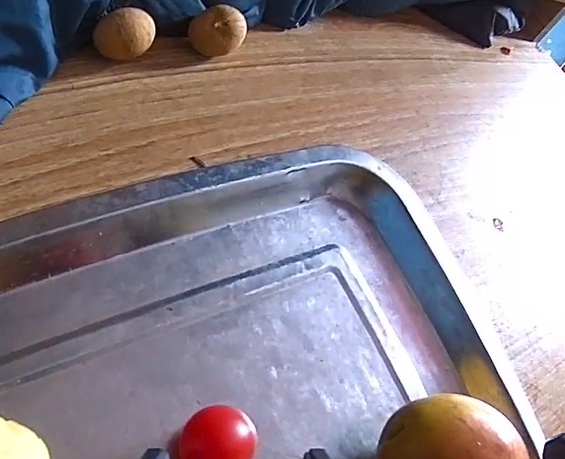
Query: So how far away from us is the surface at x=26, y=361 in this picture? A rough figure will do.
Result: 17 centimetres
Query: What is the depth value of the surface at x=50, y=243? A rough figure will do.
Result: 19 centimetres
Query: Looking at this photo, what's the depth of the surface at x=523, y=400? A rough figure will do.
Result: 23 centimetres
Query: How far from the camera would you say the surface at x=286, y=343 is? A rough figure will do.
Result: 21 centimetres
